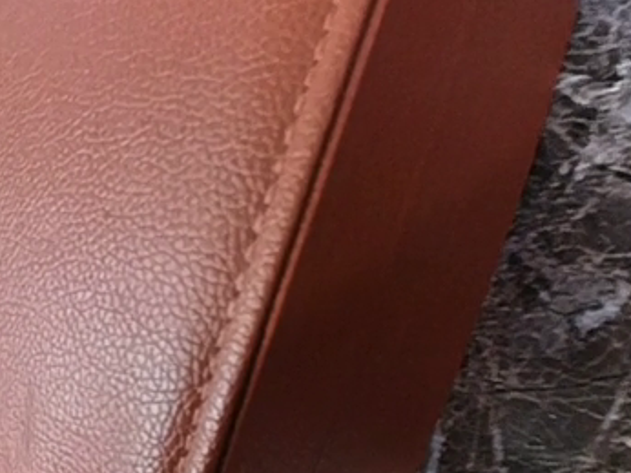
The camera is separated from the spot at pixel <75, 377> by 3.9in.
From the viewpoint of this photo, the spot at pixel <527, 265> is 5.7in away.
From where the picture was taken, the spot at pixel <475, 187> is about 4.8in away.
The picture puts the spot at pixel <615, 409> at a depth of 5.0in.
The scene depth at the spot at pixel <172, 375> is 3.4in.
